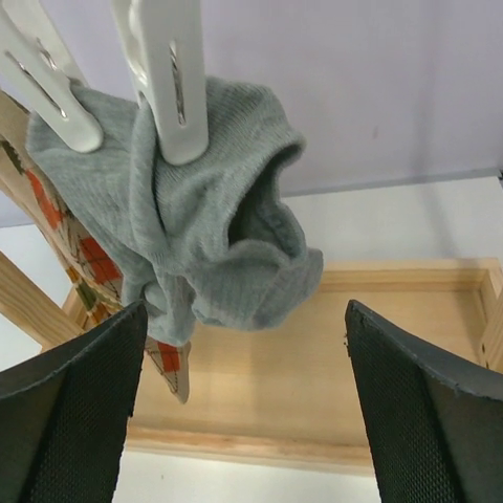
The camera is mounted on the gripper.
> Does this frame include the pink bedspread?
No
> In a straight line, how far is the white clip located at (x=168, y=73) from the fingertips (cm)?
8 cm
> grey sock visible?
Yes
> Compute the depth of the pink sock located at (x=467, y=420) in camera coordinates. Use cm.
Pink sock not visible
